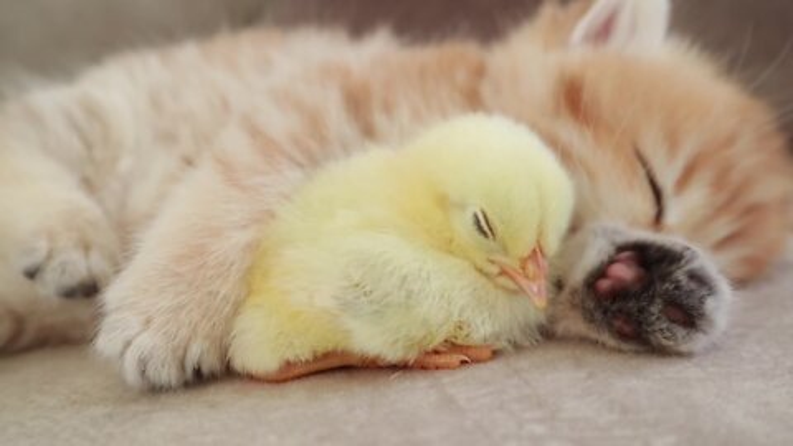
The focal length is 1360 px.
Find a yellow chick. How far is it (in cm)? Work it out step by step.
Position in the image: (408, 256)
Edges: (230, 346), (567, 177)
Size in the image = √((567 - 230)² + (346 - 177)²) = 377 px
Real size ≈ 7.0 cm
Depth = focal length × real size / size in the image = 1360 × 7.0 / 377 = 25.3 cm
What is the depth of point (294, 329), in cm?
25.0
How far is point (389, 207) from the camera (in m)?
0.258
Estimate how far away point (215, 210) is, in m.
0.285
